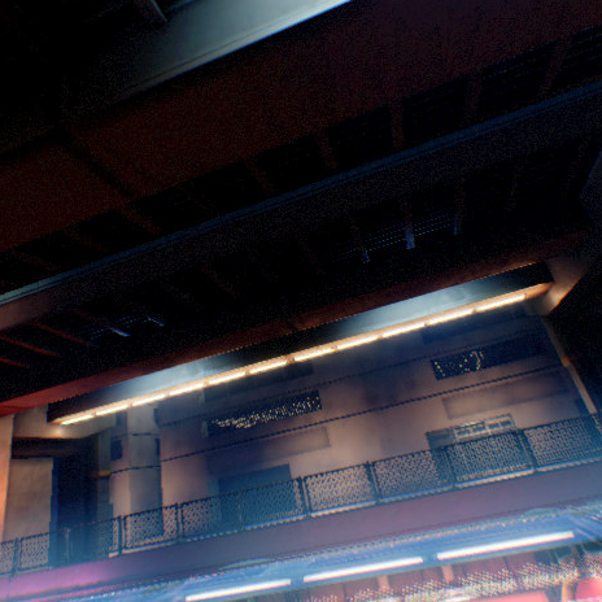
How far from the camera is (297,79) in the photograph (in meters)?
6.08

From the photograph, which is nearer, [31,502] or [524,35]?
[524,35]

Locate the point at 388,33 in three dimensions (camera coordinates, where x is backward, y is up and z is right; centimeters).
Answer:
(-567, 387, 126)

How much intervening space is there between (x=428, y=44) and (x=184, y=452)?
127 ft

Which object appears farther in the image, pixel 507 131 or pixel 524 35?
pixel 507 131

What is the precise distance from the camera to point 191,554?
1542 cm

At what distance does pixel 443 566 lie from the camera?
1296 centimetres

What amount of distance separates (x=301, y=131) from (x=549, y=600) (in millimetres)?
14087

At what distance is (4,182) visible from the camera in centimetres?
674

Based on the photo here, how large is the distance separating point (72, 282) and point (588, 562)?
16.1 meters

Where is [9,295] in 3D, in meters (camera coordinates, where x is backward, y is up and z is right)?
(-15.86, 0.28, -11.36)

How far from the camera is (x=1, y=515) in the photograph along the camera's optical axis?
20.2 metres

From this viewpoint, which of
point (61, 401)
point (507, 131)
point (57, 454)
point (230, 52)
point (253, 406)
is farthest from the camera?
point (253, 406)

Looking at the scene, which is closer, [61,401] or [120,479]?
[61,401]

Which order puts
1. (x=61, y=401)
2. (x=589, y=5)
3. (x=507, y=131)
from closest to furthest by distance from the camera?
(x=589, y=5), (x=507, y=131), (x=61, y=401)

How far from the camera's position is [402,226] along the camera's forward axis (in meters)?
14.2

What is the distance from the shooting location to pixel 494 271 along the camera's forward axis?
1634cm

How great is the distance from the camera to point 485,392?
3347cm

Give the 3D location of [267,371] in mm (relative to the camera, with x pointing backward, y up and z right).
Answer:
(-39613, -6410, -3155)

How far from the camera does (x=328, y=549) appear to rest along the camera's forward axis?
1061 cm

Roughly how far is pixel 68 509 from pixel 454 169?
97.7 feet

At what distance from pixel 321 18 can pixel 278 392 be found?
34563 millimetres

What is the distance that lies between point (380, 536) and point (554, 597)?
461 cm
